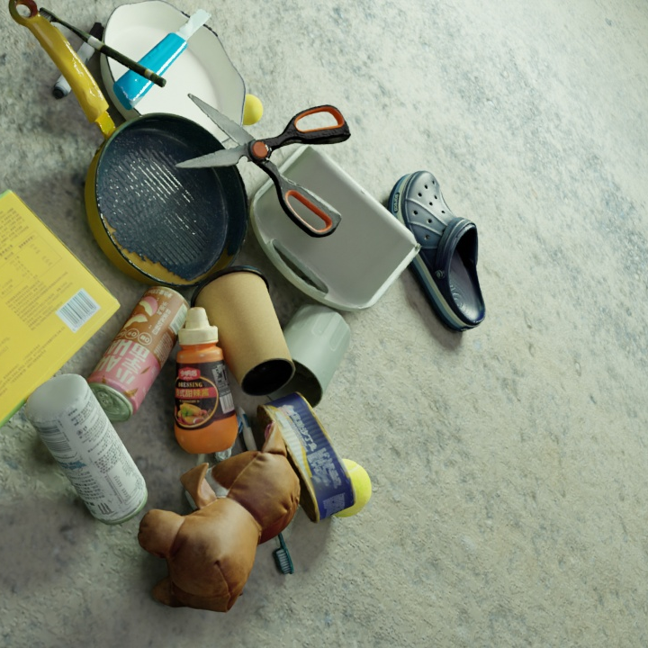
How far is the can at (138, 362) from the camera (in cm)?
85.0
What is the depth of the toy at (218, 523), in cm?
81.6
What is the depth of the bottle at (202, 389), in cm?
85.7
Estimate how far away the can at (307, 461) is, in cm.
89.8
